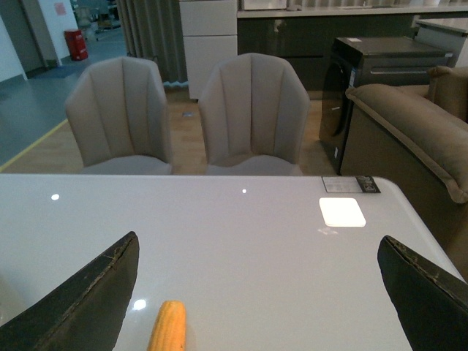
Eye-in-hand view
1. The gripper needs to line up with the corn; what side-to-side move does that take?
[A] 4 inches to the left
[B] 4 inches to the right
[A]
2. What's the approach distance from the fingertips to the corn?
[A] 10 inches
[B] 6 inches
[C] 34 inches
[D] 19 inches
[B]
